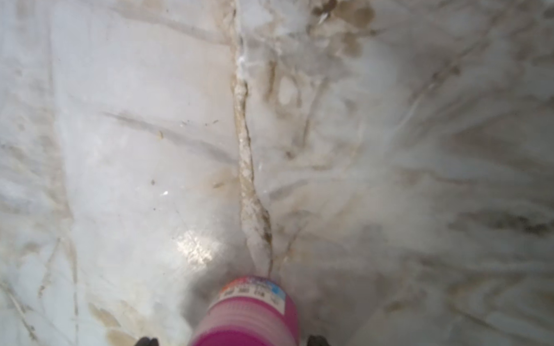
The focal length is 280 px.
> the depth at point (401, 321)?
10.0 cm
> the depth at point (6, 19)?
10.8 cm
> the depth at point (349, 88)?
9.9 cm
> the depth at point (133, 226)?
10.6 cm
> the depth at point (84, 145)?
10.7 cm
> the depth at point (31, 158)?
10.9 cm
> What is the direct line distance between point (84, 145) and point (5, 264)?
7.2 cm
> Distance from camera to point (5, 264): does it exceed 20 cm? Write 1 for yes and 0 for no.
0
